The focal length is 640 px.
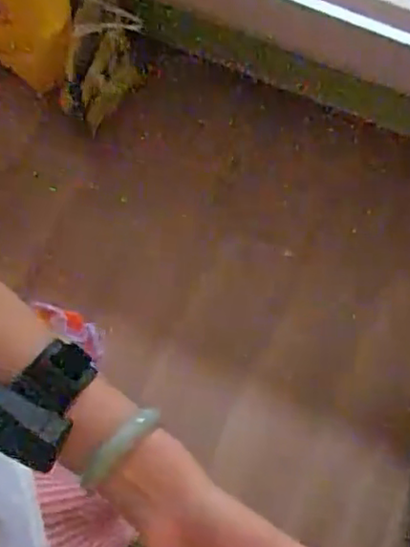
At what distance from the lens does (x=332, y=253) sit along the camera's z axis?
169.2cm

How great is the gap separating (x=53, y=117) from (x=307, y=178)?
26.79 inches

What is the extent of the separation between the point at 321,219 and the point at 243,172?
239 mm

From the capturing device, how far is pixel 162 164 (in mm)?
1688

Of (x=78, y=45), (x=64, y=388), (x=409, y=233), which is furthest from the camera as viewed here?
(x=409, y=233)

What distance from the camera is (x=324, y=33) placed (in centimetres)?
137.4

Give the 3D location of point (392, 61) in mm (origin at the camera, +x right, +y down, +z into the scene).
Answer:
(398, -451, 1379)

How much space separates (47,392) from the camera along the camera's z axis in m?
0.39

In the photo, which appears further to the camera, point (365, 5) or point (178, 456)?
point (365, 5)

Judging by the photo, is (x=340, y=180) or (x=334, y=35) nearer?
(x=334, y=35)

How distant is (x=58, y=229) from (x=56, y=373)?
1.40 m

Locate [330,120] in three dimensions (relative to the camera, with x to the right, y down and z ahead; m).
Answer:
(0.300, -0.368, 1.554)

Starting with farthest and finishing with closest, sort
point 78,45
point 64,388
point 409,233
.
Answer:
point 409,233 > point 78,45 > point 64,388

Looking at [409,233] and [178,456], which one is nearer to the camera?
[178,456]

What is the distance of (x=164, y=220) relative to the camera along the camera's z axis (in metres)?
1.71

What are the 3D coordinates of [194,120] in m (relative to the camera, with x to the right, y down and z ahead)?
(-0.028, -0.392, 1.628)

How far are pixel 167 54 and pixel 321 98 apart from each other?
373 millimetres

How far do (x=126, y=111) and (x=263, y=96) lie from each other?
0.35 meters

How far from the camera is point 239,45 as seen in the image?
56.50 inches

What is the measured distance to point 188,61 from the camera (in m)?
1.50

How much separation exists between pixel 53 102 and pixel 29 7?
262 mm

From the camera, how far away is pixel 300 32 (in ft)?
4.53

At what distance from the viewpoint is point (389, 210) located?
1.67 meters
